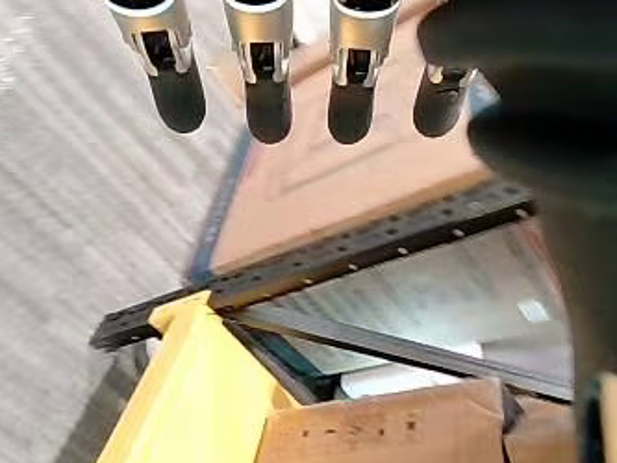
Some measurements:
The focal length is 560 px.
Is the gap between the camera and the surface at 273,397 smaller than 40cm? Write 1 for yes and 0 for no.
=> 0
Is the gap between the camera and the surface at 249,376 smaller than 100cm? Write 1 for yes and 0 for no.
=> 1
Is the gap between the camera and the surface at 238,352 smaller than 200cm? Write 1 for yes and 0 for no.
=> 1
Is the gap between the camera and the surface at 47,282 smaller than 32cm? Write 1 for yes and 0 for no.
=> 0
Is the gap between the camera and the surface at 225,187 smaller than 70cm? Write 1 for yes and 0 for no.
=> 0
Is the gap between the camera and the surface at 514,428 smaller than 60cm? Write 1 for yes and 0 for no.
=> 1
